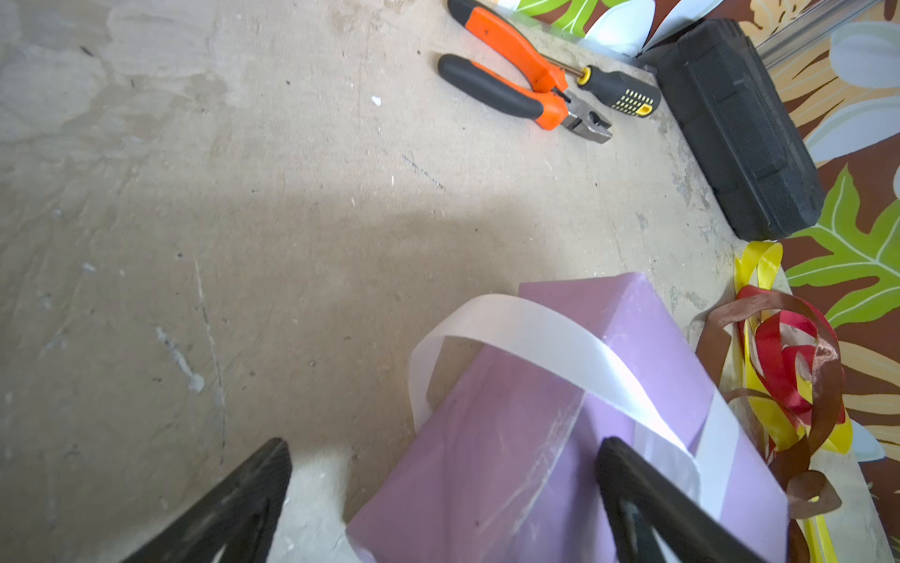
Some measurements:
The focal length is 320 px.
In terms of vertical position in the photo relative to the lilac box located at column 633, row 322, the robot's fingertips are further down.
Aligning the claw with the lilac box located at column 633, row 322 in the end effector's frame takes 6.9 cm to the right and 2.1 cm up.
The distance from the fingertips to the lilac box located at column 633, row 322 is 8.1 cm.
